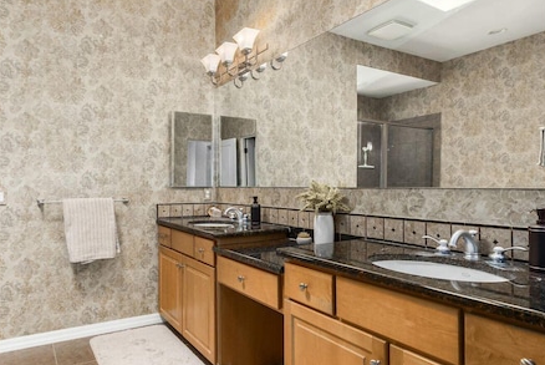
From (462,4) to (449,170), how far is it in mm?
702

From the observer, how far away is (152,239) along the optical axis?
316 cm

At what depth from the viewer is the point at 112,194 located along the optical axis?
295 centimetres

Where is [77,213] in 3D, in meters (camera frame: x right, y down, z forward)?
(-1.48, 0.24, 2.68)

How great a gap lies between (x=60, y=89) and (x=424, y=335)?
286cm

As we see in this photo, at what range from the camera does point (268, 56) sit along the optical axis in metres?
2.85

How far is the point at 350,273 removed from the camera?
1335mm

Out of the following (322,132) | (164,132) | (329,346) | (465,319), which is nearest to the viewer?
(465,319)

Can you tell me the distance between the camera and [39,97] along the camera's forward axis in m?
2.62

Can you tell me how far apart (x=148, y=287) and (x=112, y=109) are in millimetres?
1545

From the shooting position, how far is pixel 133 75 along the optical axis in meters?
3.05

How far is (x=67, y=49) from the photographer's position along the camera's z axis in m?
2.74

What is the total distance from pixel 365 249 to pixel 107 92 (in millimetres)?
2377

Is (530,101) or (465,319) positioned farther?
(530,101)

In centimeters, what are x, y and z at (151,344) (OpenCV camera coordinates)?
(-90, 119, 269)

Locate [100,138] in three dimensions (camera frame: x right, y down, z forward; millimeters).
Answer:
(-1410, -357, 2886)

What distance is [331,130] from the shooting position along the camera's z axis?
2.30 m

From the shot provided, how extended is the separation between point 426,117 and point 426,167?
230 mm

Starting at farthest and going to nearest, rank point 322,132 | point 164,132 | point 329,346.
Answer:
point 164,132, point 322,132, point 329,346

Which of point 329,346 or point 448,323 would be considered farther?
point 329,346

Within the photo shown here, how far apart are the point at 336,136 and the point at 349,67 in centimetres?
40

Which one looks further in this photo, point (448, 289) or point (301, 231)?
point (301, 231)

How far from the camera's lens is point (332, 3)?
2.28 metres
